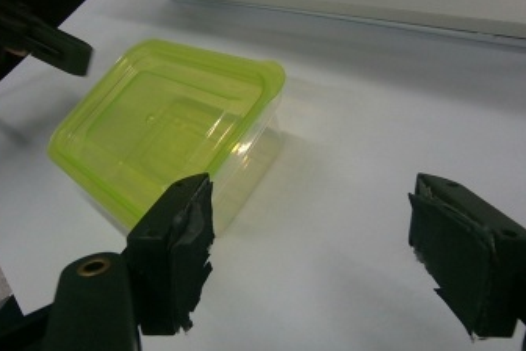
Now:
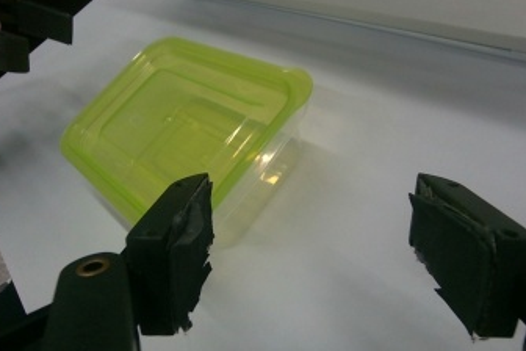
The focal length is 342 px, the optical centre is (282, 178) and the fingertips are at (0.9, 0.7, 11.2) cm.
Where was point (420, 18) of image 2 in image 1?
[391, 6]
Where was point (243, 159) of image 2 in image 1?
[221, 151]
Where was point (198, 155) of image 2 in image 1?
[183, 152]
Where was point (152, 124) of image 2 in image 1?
[137, 125]
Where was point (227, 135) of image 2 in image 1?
[207, 129]
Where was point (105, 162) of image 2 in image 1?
[91, 163]
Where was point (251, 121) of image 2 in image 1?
[229, 114]
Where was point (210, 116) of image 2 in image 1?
[189, 112]
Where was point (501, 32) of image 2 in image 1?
[467, 15]
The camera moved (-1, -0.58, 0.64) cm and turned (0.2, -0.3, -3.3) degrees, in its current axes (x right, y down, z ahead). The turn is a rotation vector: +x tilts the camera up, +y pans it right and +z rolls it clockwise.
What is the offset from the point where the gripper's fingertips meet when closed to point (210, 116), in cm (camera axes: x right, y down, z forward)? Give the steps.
Match in image 1: (189, 112)
Lens distortion: small
Corrected for the turn = (189, 112) rotated by (-0.2, 0.3, 3.3) degrees = (195, 108)
Parallax in x = 195 − 210 = -15 px
Pixels from centre = 195 − 282 = -87 px
Depth = (focal length × move right − pixels from centre × move ahead) / parallax = (342 × (-1) − (-87) × 0.64) / (-15) = (-342 − (-55.68)) / (-15) = -286.32 / (-15) = 19.1 cm
Right of the camera = (x − centre x) × depth / focal length = (210 − 282) × 19.1 / 342 = -4.0 cm
Down from the camera = (y − centre y) × depth / focal length = (116 − 178) × 19.1 / 342 = -3.5 cm
Offset = (right, down, depth) − fingertips = (-4.0, -3.5, 19.1) − (0.9, 0.7, 11.2) = (-4.9, -4.2, 7.9) cm
Between the fingers? no
